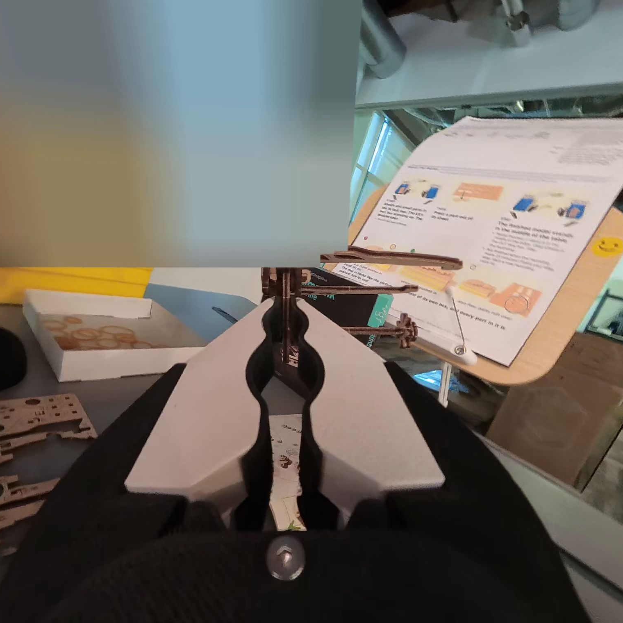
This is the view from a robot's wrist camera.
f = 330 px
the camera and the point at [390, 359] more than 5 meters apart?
no
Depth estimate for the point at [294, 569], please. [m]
roughly 0.050 meters
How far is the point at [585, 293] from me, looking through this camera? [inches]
roughly 14.4 inches
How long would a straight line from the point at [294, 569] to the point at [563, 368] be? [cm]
roughly 278.4 centimeters
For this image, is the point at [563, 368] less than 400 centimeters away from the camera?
yes
